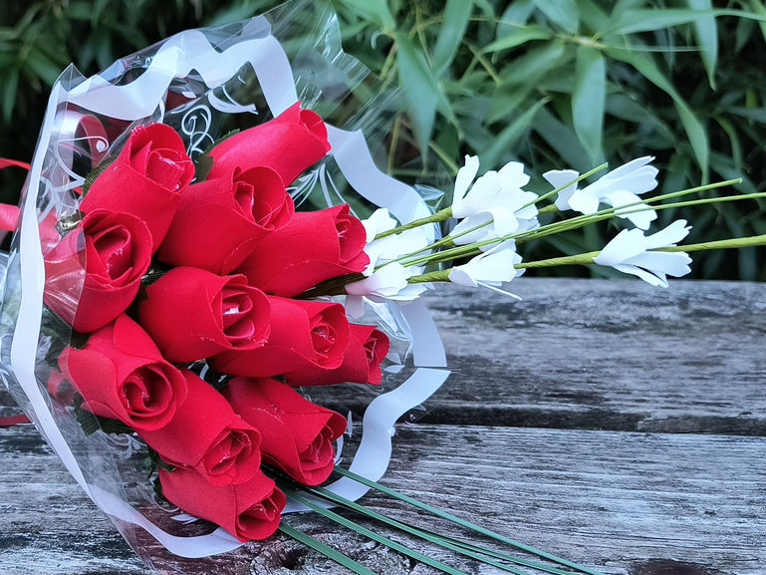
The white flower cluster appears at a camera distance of 0.666 m.
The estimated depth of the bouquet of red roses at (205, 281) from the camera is 0.663 m.
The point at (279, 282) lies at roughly 0.713 m from the camera.
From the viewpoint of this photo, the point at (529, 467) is 0.784 m away.
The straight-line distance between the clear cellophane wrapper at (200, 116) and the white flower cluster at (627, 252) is 0.299 m.
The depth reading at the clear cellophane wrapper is 0.789 m.
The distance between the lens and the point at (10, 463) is 0.778 m.
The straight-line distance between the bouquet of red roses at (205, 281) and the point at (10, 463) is 0.220 m.
